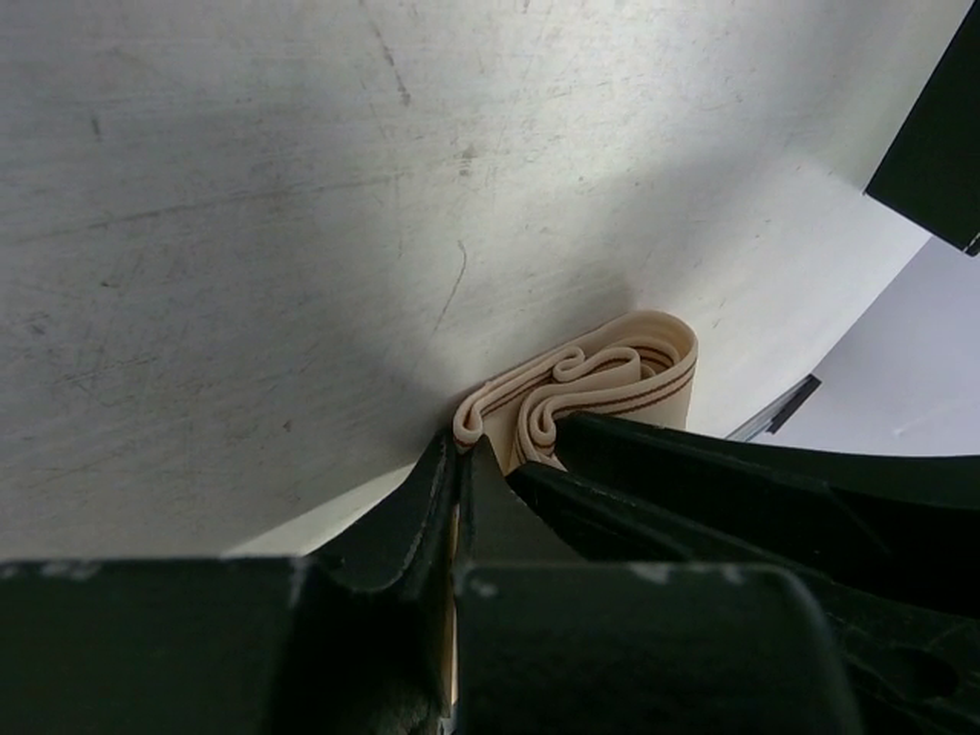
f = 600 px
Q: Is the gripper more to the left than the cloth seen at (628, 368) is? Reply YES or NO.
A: YES
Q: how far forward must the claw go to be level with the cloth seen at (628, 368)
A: 20 mm
